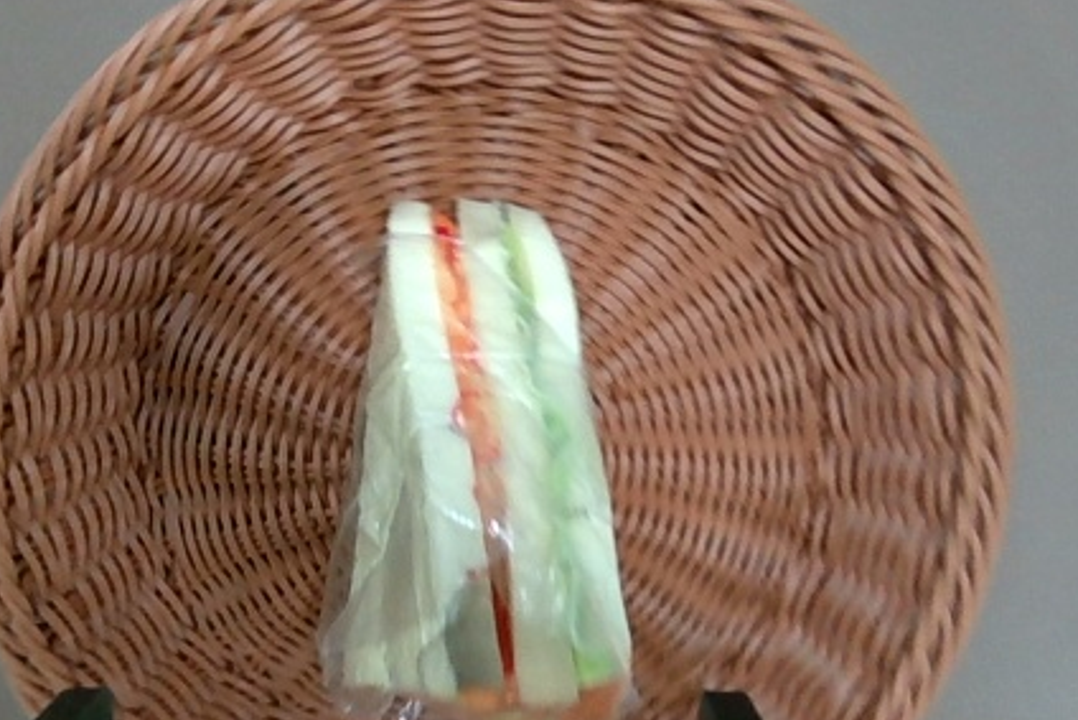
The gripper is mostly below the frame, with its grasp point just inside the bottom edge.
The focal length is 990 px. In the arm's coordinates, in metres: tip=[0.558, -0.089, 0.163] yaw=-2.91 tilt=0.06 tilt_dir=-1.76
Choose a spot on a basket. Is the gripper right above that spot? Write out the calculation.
Basket: at (176, 276)
Where the gripper would land: (423, 615)
Gap right in the picture ~ -0.079 m
Gap up in the picture ~ 0.072 m
Picture right, in the arm's axes = (cos(yaw), sin(yaw)) = (cos(-2.91), sin(-2.91)) = (-0.973, -0.230)
Picture up, in the arm's axes = (-sin(yaw), cos(yaw)) = (0.230, -0.973)
Move = gap right * picture right + gap up * picture up = -0.079 * (-0.973, -0.230) + 0.072 * (0.230, -0.973) = (0.093, -0.052) m
New position = tip + move = (0.558, -0.089) + (0.093, -0.052) = (0.651, -0.141) m
Length of the move = sqrt(0.093**2 + (-0.052)**2) = 0.107 m
Lined up (within 0.02 m)? 0.107 >= 0.02, so no
